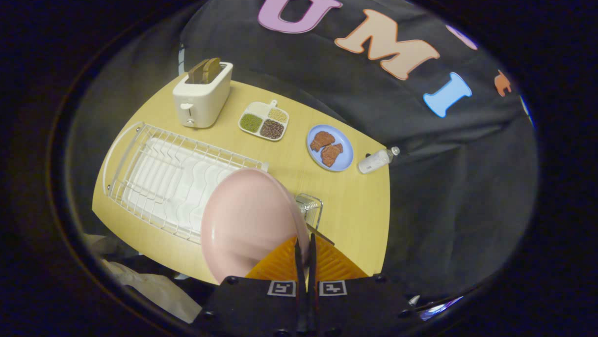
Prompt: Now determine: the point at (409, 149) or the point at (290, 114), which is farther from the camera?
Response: The point at (409, 149) is the farther one.

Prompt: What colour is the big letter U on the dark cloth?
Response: Light purple

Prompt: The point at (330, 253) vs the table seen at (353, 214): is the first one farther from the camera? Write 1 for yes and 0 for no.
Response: 0

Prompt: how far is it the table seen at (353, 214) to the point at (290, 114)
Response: Roughly 51.6 centimeters.

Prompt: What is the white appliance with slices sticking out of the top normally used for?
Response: Toasting bread

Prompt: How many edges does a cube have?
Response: A cube has 12 edges.

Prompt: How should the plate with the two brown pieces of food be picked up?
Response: Grip it by the rim and keep it level so the food doesn't slide off.

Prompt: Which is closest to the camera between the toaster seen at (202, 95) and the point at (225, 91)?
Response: The toaster seen at (202, 95).

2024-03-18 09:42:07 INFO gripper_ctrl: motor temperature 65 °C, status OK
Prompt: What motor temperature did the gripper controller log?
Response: The logged motor temperature was 65 °C.

